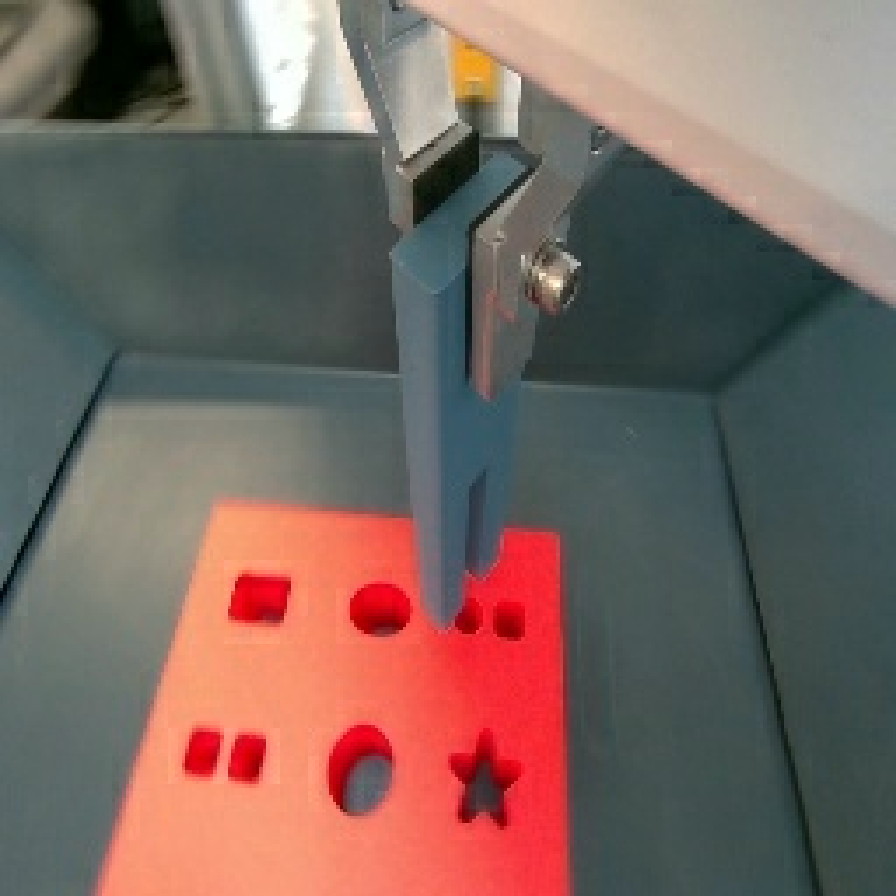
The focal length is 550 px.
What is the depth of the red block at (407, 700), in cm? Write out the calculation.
True size ~ 23.0 cm
Edge pixels: (155, 700), (561, 700)
Apparent size = 561 - 155 = 406 px
Distance = focal length * true size / apparent size = 550 * 23.0 / 406 = 31.2 cm
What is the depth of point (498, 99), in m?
0.42
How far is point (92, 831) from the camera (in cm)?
32.2
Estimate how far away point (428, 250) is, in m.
0.12
